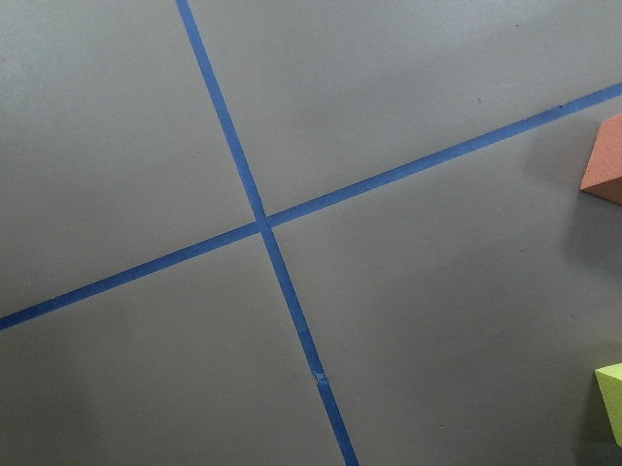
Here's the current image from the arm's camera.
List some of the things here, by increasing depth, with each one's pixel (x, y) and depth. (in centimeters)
1. yellow block: [608, 379], 33.9 cm
2. blue tape: [521, 126], 37.6 cm
3. blue tape: [283, 277], 37.8 cm

